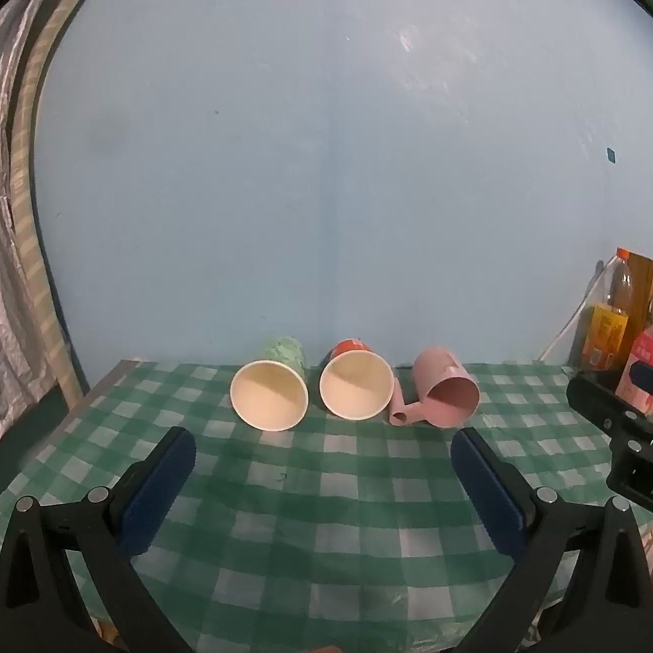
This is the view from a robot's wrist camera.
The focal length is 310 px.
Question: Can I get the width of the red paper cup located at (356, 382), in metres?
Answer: 0.088 metres, roughly.

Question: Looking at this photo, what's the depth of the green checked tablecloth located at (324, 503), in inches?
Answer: Somewhere near 9.8 inches.

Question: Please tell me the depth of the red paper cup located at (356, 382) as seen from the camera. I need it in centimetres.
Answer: The red paper cup located at (356, 382) sits about 40.3 centimetres away.

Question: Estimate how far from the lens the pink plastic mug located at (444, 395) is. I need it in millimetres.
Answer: I'd estimate 372 millimetres.

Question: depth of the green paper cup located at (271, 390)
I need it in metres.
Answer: 0.384 metres.

